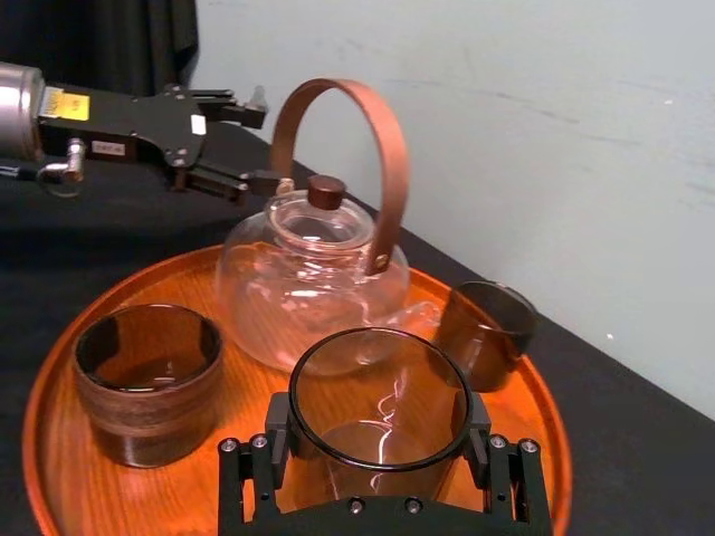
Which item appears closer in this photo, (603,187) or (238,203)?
(238,203)

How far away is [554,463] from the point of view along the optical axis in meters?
0.273

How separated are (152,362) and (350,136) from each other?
442 millimetres

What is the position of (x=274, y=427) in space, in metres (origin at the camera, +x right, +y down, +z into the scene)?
(-0.031, 0.055, 0.160)

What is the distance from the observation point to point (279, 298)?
0.912 feet

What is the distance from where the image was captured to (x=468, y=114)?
47.2 cm

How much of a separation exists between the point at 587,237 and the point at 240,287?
31.5 centimetres

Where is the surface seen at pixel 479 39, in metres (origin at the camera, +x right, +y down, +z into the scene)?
(0.122, -0.240, 0.444)

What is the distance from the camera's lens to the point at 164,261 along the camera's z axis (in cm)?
37.0

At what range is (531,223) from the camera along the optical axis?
0.445 m

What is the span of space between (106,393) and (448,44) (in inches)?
18.13

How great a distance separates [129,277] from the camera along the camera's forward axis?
1.216 ft

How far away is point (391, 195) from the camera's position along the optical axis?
24.9 cm

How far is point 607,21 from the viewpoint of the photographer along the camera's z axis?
1.176 ft

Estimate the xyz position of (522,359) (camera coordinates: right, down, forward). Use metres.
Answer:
(0.129, 0.067, 0.348)

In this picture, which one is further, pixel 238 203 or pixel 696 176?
pixel 696 176

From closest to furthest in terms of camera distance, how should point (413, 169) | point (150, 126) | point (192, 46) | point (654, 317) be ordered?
1. point (150, 126)
2. point (654, 317)
3. point (413, 169)
4. point (192, 46)

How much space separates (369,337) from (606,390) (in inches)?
10.70

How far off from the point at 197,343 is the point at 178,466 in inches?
2.63

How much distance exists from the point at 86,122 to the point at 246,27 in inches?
22.76

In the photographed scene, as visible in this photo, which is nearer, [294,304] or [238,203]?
[294,304]

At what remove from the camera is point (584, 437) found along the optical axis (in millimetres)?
312

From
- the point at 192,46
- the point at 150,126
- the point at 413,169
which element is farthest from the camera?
the point at 192,46
